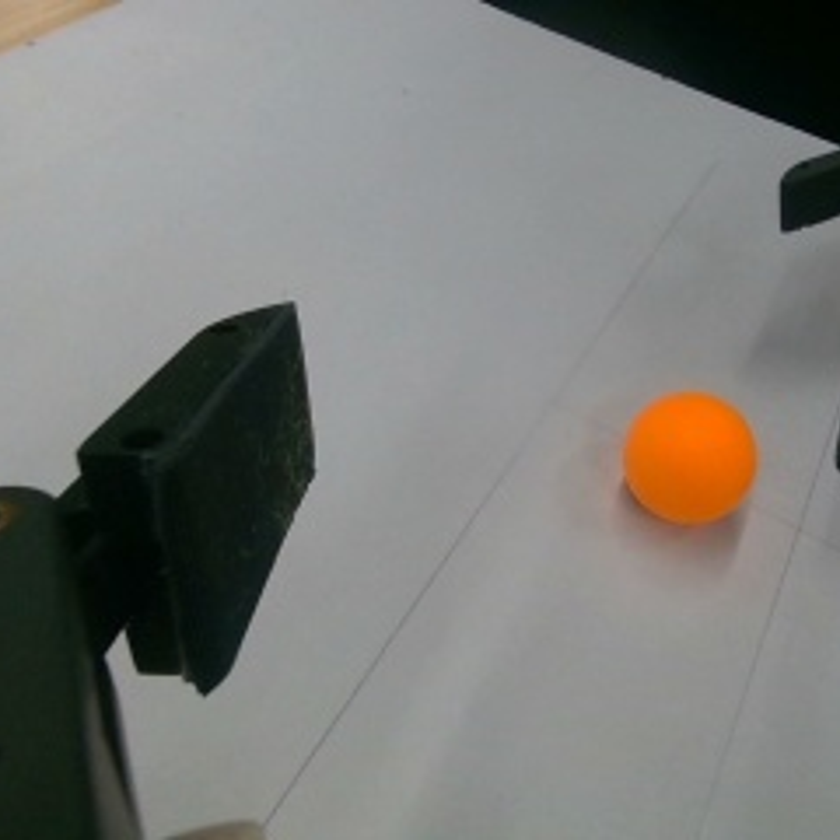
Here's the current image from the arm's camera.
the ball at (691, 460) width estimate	3.9 centimeters
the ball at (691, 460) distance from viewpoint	21.7 centimeters
